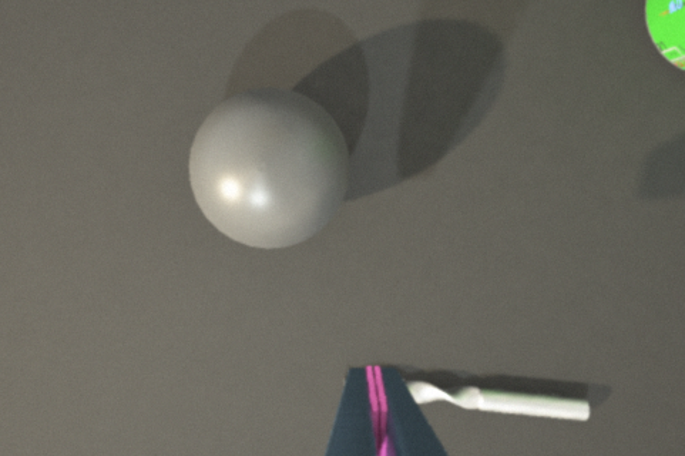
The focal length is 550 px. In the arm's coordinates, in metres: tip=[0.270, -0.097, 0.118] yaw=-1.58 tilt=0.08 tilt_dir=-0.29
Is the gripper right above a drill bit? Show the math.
Drill bit: pixel (503, 401)
Spot straight below the gripper: (355, 320)
Error right in the picture ≈ 0.059 m
Error up in the picture ≈ -0.030 m
Picture right, in the arm's axes = (cos(yaw), sin(yaw)) = (cos(-1.58), sin(-1.58)) = (-0.009, -1.000)
Picture up, in the arm's axes = (-sin(yaw), cos(yaw)) = (1.000, -0.009)
Move = error right × picture right + error up × picture up = 0.059 × (-0.009, -1.000) + (-0.030) × (1.000, -0.009) = (-0.031, -0.059) m
Goal = tip + move = (0.270, -0.097) + (-0.031, -0.059) = (0.239, -0.156) m
Length of the move = √((-0.031)² + (-0.059)²) = 0.067 m
Lined up (within 0.02 m)? 0.067 ≥ 0.02, so no
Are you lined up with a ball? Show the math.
Ball: pixel (269, 167)
Spot straight below the gripper: (355, 320)
Error right in the picture ≈ -0.030 m
Error up in the picture ≈ 0.063 m
Picture right, in the arm's axes = (cos(yaw), sin(yaw)) = (cos(-1.58), sin(-1.58)) = (-0.009, -1.000)
Picture up, in the arm's axes = (-sin(yaw), cos(yaw)) = (1.000, -0.009)
Move = error right × picture right + error up × picture up = -0.030 × (-0.009, -1.000) + 0.063 × (1.000, -0.009) = (0.063, 0.029) m
Goal = tip + move = (0.270, -0.097) + (0.063, 0.029) = (0.333, -0.068) m
Length of the move = √(0.063² + 0.029²) = 0.069 m
Lined up (within 0.02 m)? 0.069 ≥ 0.02, so no
